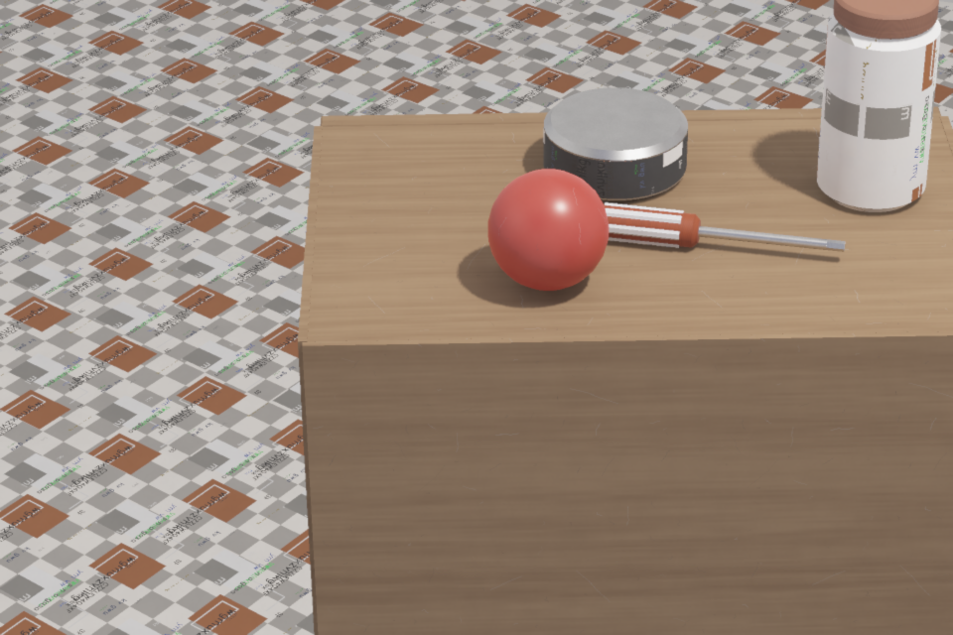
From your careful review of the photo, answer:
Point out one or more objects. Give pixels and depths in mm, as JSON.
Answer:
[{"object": "ball", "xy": [548, 229], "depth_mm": 1412}, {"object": "can", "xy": [617, 142], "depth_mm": 1523}]

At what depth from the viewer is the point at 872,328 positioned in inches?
55.92

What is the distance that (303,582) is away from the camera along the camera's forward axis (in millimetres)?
3507

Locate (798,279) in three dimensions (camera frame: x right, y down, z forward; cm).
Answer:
(17.9, -2.1, 146.3)

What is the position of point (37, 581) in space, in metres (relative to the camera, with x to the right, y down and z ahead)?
(-0.587, 0.354, 3.514)

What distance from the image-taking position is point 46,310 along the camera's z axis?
13.368 ft

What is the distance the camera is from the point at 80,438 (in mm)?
3789

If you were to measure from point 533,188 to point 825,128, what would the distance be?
0.20m

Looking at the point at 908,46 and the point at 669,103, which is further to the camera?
the point at 669,103

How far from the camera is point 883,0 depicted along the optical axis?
4.813 feet

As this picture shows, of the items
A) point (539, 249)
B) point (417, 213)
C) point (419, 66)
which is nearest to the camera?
point (539, 249)

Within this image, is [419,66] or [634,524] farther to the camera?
[419,66]

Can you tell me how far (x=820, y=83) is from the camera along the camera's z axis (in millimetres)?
4670

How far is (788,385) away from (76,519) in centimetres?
232.5

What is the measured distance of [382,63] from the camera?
15.583 ft

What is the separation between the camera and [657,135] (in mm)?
1530

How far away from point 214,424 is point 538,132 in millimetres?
2264

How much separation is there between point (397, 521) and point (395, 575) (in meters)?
0.04
